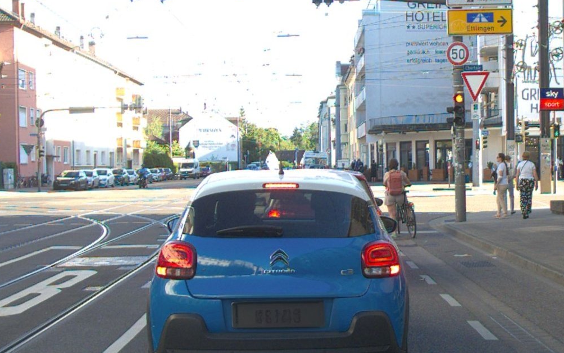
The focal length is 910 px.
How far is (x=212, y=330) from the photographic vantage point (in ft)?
18.3

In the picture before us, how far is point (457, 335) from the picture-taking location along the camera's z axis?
27.3ft

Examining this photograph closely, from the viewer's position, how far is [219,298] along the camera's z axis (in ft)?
18.3

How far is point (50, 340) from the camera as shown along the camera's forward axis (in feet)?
27.6

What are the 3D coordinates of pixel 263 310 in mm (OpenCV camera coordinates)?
(-109, 772, 5540)

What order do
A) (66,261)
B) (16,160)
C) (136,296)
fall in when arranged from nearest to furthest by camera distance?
(136,296)
(66,261)
(16,160)

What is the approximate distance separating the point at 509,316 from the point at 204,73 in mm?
34511

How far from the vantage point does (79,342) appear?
823 centimetres

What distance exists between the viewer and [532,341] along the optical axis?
8.05 meters

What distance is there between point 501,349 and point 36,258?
9978mm

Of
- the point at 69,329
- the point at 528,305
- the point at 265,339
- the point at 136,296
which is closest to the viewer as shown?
the point at 265,339

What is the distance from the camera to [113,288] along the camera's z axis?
38.9 ft

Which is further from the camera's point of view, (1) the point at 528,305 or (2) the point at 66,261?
(2) the point at 66,261

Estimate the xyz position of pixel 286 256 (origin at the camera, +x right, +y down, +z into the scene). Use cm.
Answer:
(3, 46, 554)

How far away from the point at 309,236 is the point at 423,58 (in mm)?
69357

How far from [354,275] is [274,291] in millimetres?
506

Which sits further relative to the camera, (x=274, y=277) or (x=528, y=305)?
(x=528, y=305)

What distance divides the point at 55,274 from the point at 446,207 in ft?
62.0

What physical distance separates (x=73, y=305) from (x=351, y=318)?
5.56 meters

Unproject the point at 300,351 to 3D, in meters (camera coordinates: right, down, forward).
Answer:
(0.11, 1.00, 5.48)

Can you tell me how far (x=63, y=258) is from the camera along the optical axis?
1591cm

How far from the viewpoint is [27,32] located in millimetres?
74087

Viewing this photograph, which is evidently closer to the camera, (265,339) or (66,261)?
(265,339)
